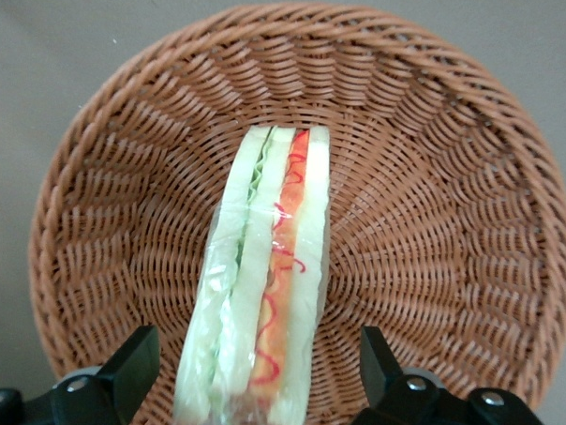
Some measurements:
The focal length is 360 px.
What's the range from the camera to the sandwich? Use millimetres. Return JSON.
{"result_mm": 146}
